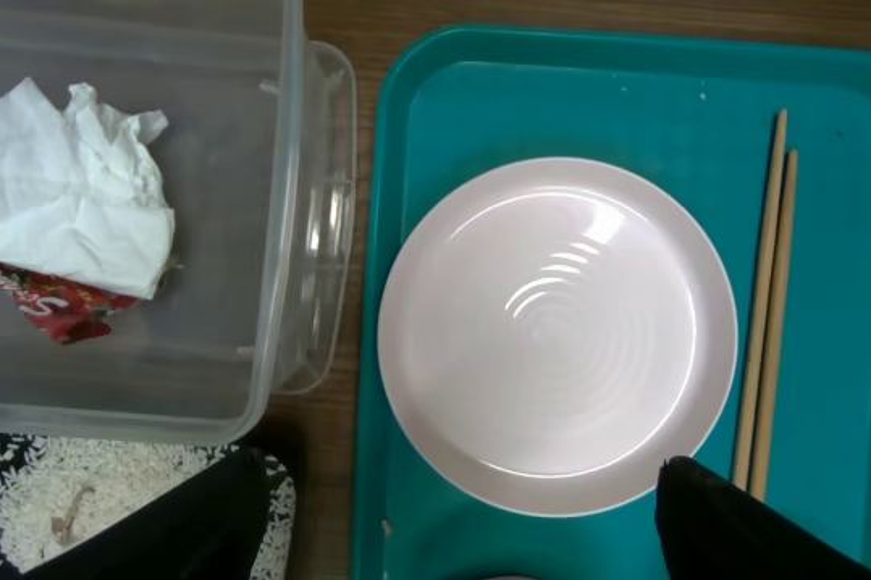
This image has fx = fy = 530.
### Distance from the pale plate at pixel [558, 315] to the chopstick at pixel [771, 215] in centimetres? Number only.
13.1

### To pick up the pale plate, how wide is it across in centimetres? Number only.
18.7

